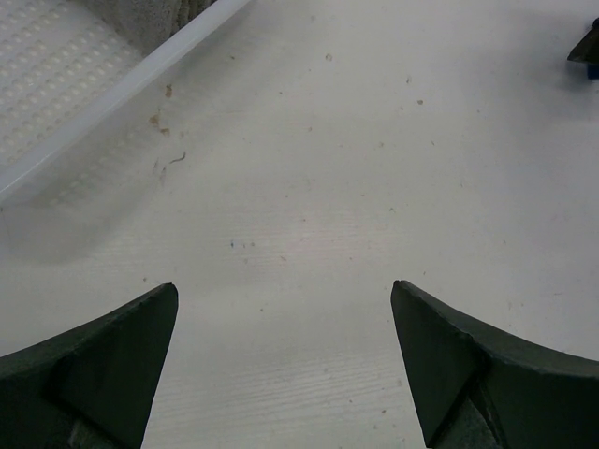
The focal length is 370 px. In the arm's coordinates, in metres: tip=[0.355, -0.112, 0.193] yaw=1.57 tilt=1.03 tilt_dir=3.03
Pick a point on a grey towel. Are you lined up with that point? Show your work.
Grey towel: at (146, 22)
Where the gripper would land, going straight down: (255, 291)
Offset right in the image ~ -0.091 m
Offset up in the image ~ 0.196 m
Image right, in the arm's axes = (cos(yaw), sin(yaw)) = (cos(1.57), sin(1.57)) = (0.001, 1.000)
Image up, in the arm's axes = (-sin(yaw), cos(yaw)) = (-1.000, 0.001)
Move = offset right * image right + offset up * image up = -0.091 * (0.001, 1.000) + 0.196 * (-1.000, 0.001) = (-0.196, -0.091) m
New position = tip + move = (0.355, -0.112) + (-0.196, -0.091) = (0.159, -0.203) m
Length of the move = sqrt((-0.196)**2 + (-0.091)**2) = 0.216 m
Lined up (within 0.02 m)? 0.216 >= 0.02, so no
